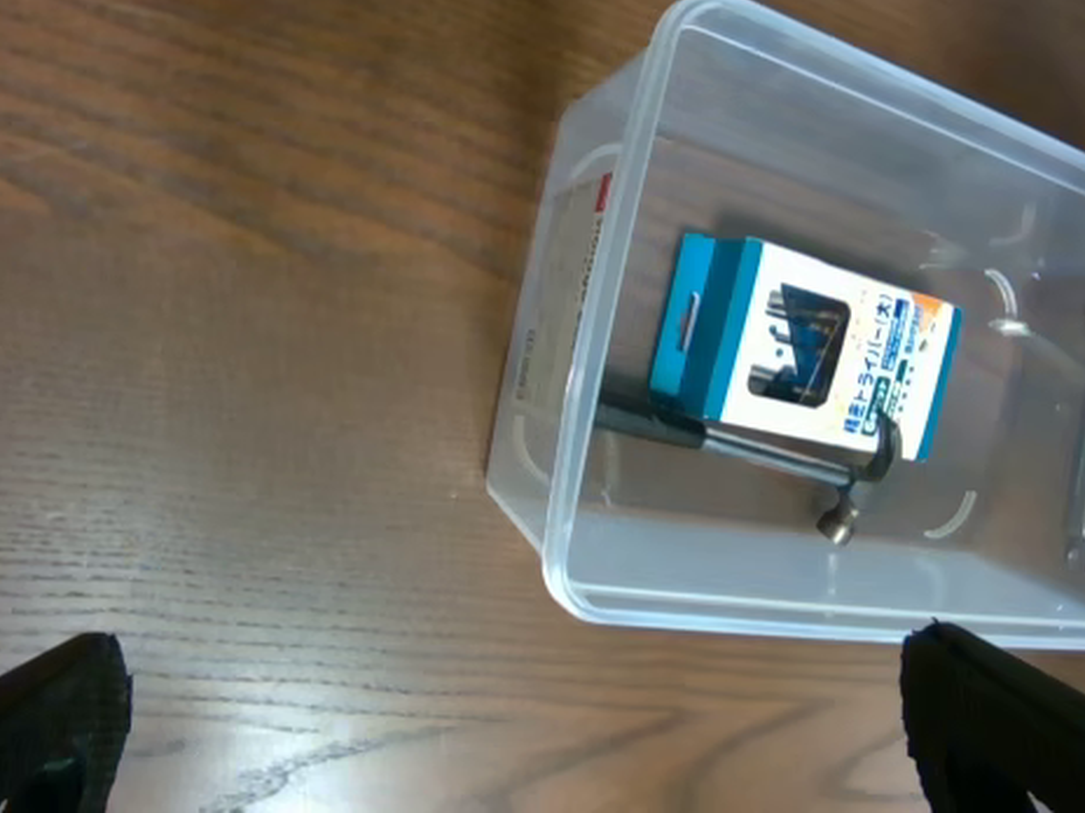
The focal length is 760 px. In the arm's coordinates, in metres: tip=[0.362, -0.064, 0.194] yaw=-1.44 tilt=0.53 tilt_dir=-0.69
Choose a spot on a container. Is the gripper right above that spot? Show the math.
Container: pixel (756, 134)
Going straight down, the gripper lands at: (323, 430)
Offset right in the picture ≈ 0.173 m
Offset up in the picture ≈ 0.119 m
Picture right, in the arm's axes = (cos(yaw), sin(yaw)) = (cos(-1.44), sin(-1.44)) = (0.130, -0.991)
Picture up, in the arm's axes = (-sin(yaw), cos(yaw)) = (0.991, 0.130)
Move = offset right × picture right + offset up × picture up = 0.173 × (0.130, -0.991) + 0.119 × (0.991, 0.130) = (0.140, -0.156) m
Goal = tip + move = (0.362, -0.064) + (0.140, -0.156) = (0.502, -0.220) m
Length of the move = √(0.140² + (-0.156)²) = 0.210 m
Lined up (within 0.02 m)? 0.210 ≥ 0.02, so no
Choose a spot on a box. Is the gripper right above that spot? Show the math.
Box: pixel (803, 346)
Going straight down, the gripper lands at: (323, 430)
Offset right in the picture ≈ 0.192 m
Offset up in the picture ≈ 0.031 m
Picture right, in the arm's axes = (cos(yaw), sin(yaw)) = (cos(-1.44), sin(-1.44)) = (0.130, -0.991)
Picture up, in the arm's axes = (-sin(yaw), cos(yaw)) = (0.991, 0.130)
Move = offset right × picture right + offset up × picture up = 0.192 × (0.130, -0.991) + 0.031 × (0.991, 0.130) = (0.056, -0.186) m
Goal = tip + move = (0.362, -0.064) + (0.056, -0.186) = (0.418, -0.250) m
Length of the move = √(0.056² + (-0.186)²) = 0.194 m
Lined up (within 0.02 m)? 0.194 ≥ 0.02, so no
